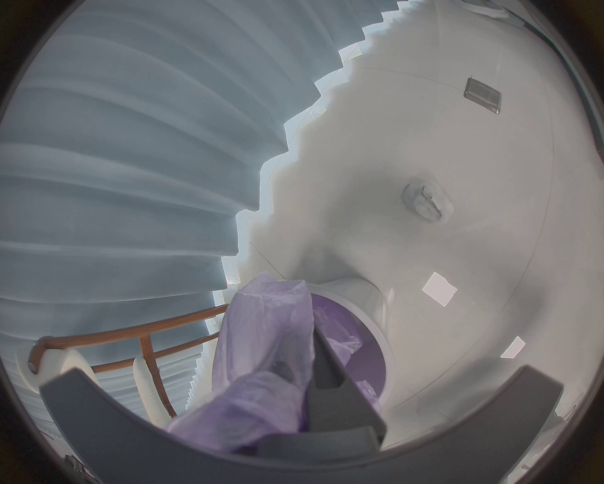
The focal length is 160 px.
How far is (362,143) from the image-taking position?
1.261 ft

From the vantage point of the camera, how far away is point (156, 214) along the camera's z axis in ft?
1.119

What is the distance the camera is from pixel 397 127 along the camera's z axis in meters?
0.332

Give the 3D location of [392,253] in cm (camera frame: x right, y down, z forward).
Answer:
(21.2, 2.6, 35.1)

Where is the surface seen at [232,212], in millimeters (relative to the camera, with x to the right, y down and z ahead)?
(-256, -110, 567)

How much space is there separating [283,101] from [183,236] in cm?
49.9

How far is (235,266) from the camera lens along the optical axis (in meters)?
0.649

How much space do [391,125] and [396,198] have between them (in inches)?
8.07

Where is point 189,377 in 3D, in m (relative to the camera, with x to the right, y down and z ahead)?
(-0.849, 1.019, 0.859)

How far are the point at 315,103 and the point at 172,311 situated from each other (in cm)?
93.1

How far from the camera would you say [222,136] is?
366mm

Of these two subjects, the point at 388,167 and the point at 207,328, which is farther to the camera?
the point at 207,328

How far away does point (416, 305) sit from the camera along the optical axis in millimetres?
313

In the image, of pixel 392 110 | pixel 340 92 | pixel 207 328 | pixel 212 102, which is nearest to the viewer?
pixel 212 102

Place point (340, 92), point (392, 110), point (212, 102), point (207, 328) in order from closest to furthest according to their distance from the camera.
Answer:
point (212, 102)
point (392, 110)
point (340, 92)
point (207, 328)

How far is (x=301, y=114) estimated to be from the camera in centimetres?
48.5

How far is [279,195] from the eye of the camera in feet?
1.738

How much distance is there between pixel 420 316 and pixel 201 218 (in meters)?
0.657

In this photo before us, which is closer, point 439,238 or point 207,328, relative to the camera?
point 439,238

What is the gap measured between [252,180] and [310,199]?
204 mm

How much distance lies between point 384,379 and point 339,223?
13.71 inches

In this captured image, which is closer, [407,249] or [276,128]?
[407,249]

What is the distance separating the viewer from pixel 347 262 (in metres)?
0.409
